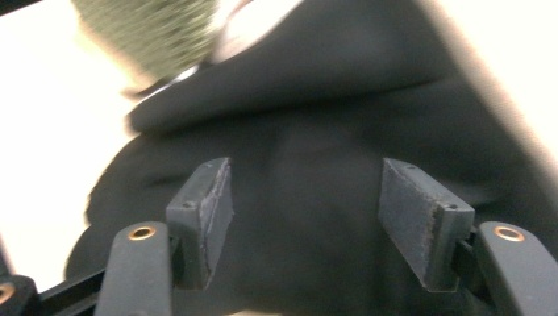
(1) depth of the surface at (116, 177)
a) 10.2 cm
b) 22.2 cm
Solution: b
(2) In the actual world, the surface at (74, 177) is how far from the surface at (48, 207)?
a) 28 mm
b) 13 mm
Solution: a
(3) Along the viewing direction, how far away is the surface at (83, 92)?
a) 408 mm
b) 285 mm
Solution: b
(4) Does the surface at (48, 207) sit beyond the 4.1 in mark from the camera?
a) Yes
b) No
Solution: a
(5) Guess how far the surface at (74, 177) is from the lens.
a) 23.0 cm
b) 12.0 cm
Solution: a
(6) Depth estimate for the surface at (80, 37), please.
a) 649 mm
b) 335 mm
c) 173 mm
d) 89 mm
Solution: b
